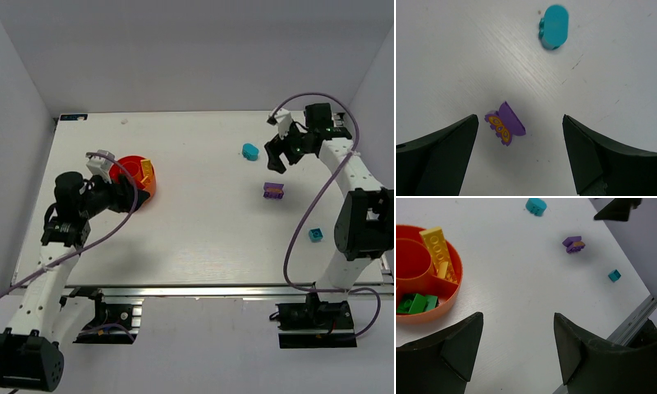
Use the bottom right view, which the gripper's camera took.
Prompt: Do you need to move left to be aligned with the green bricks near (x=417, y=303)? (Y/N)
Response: Y.

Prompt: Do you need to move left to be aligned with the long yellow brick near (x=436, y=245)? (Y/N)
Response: Y.

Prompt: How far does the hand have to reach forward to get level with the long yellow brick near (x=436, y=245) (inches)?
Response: Roughly 5.8 in.

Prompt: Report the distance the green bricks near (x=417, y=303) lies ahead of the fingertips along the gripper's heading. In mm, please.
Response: Looks like 58 mm.

